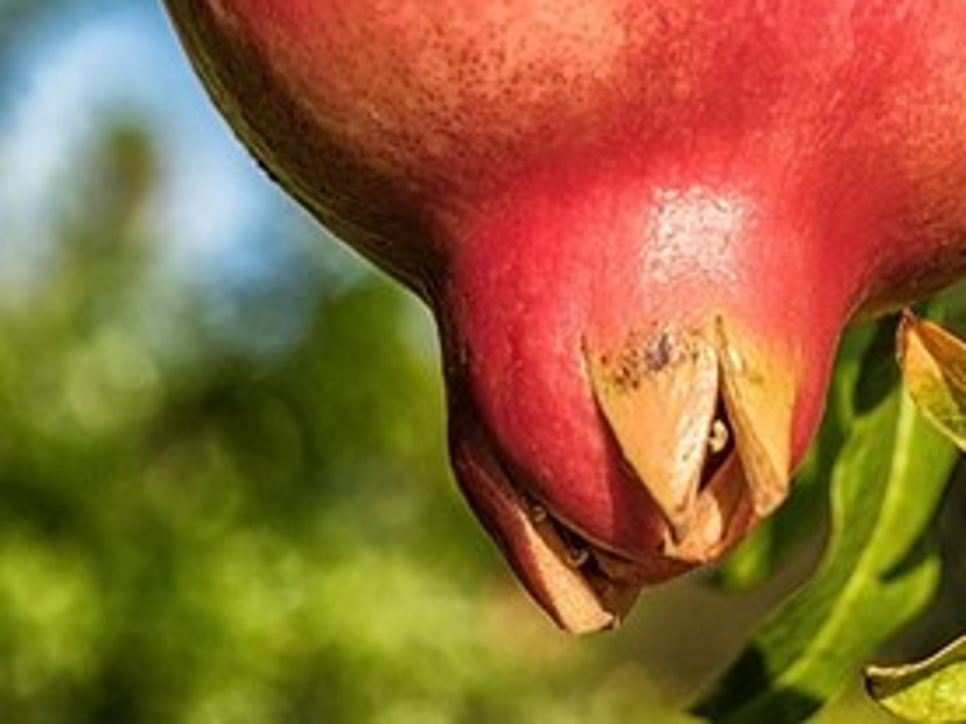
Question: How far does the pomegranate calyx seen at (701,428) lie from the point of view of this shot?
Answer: Approximately 34.6 cm.

